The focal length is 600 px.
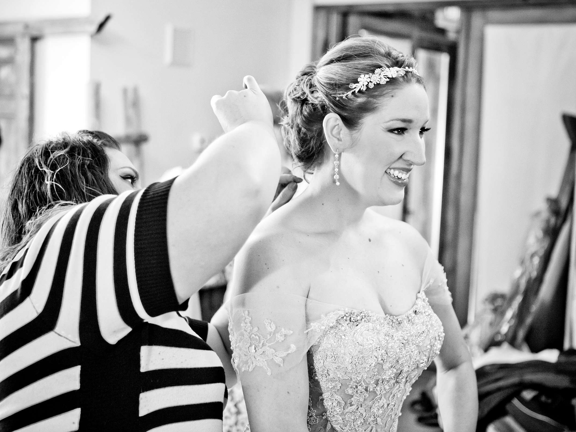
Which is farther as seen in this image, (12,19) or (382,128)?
(12,19)

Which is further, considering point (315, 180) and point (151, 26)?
point (151, 26)

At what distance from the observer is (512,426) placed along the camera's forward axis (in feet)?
8.61

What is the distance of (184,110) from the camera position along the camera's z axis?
3637mm

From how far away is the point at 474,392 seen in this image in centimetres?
165

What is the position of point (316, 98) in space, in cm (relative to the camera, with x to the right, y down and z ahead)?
(7, -29, 150)

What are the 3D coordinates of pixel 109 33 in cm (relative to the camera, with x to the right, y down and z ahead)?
(-91, -93, 304)

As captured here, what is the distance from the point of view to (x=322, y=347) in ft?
4.47

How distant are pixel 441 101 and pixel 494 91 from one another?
483mm

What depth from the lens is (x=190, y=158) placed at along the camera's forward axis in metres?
3.71

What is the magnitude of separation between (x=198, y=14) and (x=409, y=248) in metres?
2.60

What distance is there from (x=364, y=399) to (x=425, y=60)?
3.66 metres

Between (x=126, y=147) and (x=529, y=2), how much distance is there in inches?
112

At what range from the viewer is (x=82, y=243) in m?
0.72

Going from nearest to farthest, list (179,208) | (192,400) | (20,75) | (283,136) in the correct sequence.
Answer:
(179,208) < (192,400) < (283,136) < (20,75)

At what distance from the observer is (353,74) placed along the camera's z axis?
1433 millimetres

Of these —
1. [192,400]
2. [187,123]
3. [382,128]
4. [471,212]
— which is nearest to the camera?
[192,400]

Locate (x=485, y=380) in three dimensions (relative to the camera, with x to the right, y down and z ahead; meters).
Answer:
(0.95, 0.79, 2.87)

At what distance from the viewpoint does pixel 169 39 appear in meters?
3.43

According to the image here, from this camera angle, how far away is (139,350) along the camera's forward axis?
2.71ft

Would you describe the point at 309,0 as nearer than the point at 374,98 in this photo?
No

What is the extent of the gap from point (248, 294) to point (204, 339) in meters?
0.14

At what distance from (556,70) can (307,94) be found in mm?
3147
